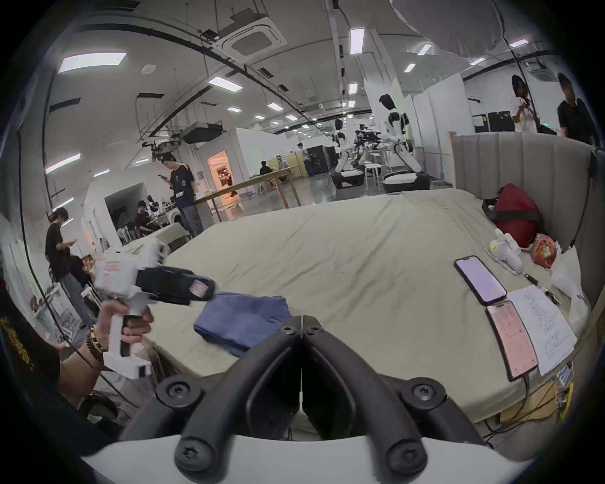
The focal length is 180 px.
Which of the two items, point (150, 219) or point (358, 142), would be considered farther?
point (150, 219)

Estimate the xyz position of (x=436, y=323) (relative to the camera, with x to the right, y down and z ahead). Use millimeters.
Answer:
(243, 147, 244)

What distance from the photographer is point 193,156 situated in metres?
6.450

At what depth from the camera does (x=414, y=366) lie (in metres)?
0.194

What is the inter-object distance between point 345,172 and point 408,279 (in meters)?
3.701

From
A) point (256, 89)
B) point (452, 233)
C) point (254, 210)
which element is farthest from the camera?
point (256, 89)

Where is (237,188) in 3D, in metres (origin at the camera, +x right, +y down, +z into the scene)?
(-0.852, -0.694, 2.161)

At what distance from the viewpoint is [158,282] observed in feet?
0.612

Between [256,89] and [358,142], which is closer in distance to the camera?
[358,142]

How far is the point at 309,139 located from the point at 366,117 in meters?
2.942

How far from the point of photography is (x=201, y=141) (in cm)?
597.0

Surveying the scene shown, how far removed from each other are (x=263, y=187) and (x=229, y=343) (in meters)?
7.333

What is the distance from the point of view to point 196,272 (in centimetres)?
68.5

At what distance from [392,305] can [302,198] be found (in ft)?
12.997

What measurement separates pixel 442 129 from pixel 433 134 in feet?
1.220

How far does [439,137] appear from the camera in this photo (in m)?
2.153

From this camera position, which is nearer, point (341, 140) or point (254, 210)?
point (341, 140)

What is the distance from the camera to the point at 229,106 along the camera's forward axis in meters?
6.573

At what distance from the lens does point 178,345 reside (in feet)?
1.059

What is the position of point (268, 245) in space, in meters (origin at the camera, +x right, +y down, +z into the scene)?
(-0.143, 0.016, 0.748)

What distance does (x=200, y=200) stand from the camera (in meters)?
2.299

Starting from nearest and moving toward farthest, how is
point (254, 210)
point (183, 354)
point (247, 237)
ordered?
point (183, 354) → point (247, 237) → point (254, 210)

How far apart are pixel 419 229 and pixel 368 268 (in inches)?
11.31
